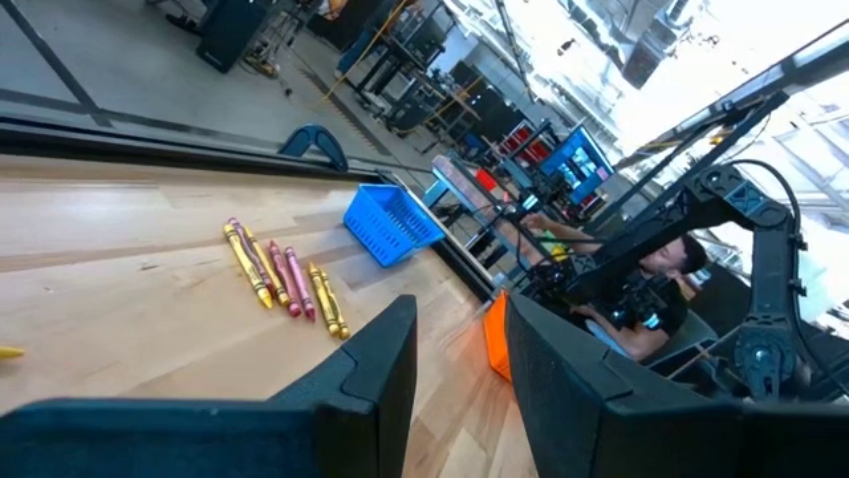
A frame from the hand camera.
Sideways direction to move the gripper toward the yellow crayon at 231,233? Answer: Left.
which direction does the yellow crayon at 231,233 need to be dragged to reach the blue basket at 388,221, right or left? Answer: Right.
Does the red crayon at 281,267 lie to the left of the gripper? Answer: Yes.
